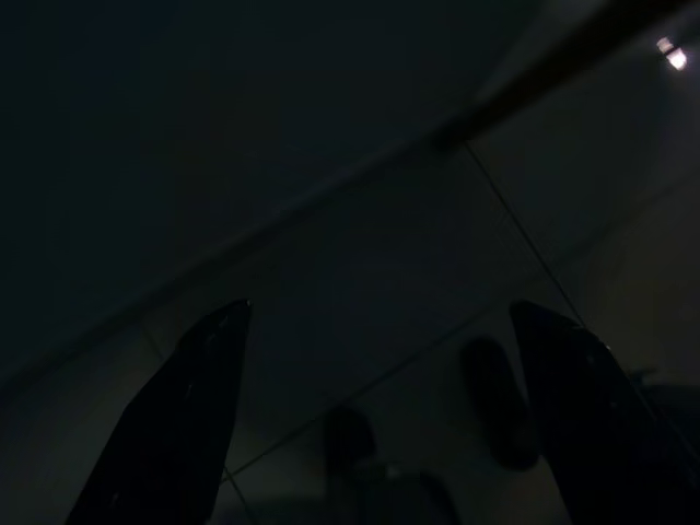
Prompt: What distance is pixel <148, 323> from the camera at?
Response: About 624 millimeters

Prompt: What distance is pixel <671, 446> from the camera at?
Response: About 65 millimeters

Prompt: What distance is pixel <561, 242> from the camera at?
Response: About 675 millimeters

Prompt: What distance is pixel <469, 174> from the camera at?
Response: About 681 millimeters

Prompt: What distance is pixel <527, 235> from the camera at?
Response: About 673 millimeters

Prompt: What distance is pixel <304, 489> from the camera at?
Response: About 608 millimeters

